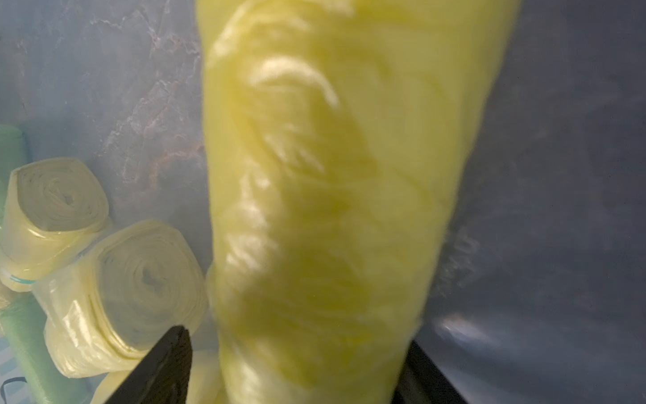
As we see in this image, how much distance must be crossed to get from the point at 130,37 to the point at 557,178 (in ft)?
0.566

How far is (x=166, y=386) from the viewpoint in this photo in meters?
0.077

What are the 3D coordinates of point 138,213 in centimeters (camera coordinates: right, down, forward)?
(-11.6, 0.6, 17.4)

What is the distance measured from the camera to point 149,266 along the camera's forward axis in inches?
5.23

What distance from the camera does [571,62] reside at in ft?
0.219

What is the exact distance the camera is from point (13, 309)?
0.319 meters

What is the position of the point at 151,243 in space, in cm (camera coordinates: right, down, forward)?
(-8.4, 1.9, 13.7)

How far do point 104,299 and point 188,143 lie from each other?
0.071m

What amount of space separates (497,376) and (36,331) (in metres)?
0.471

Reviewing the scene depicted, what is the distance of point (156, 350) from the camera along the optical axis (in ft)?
0.254

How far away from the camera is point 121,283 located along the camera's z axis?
0.401ft

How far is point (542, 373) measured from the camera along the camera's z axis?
3.57 inches

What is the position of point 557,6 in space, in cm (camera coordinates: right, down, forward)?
(4.6, -3.7, 6.5)

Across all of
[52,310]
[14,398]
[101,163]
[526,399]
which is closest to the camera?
[526,399]

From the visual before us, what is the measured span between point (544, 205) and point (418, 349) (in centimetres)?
4.4

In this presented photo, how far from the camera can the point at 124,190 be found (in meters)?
0.175

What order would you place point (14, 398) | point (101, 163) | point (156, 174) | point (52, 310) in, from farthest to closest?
point (14, 398)
point (101, 163)
point (156, 174)
point (52, 310)

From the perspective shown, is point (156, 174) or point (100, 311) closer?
point (100, 311)

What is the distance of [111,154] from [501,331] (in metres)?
0.207

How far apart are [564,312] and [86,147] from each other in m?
0.251

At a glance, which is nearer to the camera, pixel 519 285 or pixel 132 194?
pixel 519 285

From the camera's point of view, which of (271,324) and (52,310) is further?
(52,310)

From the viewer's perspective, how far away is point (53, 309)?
12.2cm
